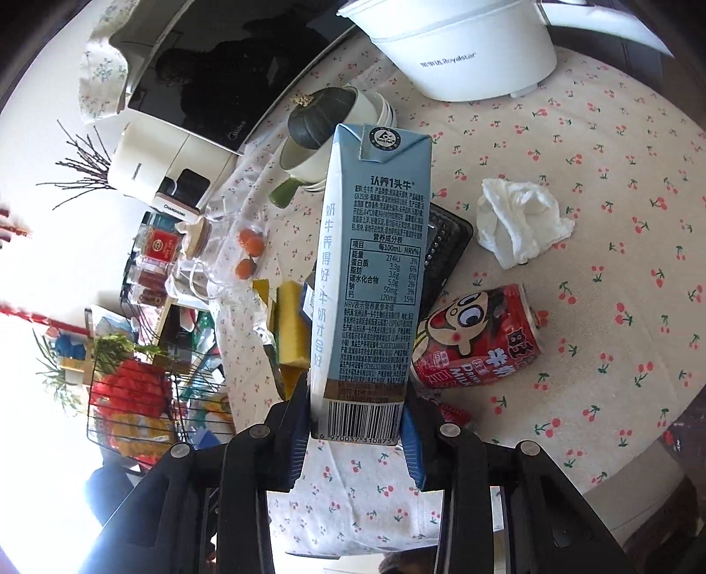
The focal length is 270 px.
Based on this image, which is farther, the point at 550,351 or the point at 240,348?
the point at 240,348

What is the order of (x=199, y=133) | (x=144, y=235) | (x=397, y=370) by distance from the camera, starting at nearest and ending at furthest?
(x=397, y=370) → (x=199, y=133) → (x=144, y=235)

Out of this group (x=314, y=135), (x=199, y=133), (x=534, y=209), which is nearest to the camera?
(x=534, y=209)

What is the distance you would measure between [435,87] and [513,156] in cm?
13.4

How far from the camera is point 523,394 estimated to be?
0.150 metres

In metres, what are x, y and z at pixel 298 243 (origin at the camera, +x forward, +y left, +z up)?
(0.391, 0.083, 0.099)

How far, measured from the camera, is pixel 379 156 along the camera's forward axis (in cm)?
8.0

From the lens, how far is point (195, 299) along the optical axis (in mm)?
681

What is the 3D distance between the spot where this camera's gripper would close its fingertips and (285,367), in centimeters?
15.0

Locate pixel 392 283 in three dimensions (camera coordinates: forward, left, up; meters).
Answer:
(0.087, -0.012, 0.009)

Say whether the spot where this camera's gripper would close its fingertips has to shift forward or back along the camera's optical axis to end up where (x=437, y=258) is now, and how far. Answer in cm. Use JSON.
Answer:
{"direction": "forward", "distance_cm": 5.6}

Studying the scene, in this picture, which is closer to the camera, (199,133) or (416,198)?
(416,198)

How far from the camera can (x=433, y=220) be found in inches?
7.09

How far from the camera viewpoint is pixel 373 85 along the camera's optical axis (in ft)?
1.191

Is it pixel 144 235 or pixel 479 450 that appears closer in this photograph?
pixel 479 450

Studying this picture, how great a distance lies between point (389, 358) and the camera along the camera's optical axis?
0.297 ft

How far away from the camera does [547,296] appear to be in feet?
0.507

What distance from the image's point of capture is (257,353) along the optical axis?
0.402 meters

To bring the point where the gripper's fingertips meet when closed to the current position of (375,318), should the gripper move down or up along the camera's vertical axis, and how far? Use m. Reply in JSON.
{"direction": "up", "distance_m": 0.034}

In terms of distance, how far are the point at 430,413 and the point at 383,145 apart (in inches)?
3.69

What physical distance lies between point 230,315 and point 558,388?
1.752ft

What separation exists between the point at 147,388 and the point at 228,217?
15.24 inches

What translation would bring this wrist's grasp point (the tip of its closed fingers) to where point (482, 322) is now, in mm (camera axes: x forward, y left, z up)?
(15, -72, 29)

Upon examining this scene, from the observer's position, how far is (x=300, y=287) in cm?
27.3

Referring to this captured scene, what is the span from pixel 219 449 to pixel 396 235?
90 mm

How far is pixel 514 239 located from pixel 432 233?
5.9 centimetres

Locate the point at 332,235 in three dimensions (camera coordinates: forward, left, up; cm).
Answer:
(8.4, 0.7, 2.4)
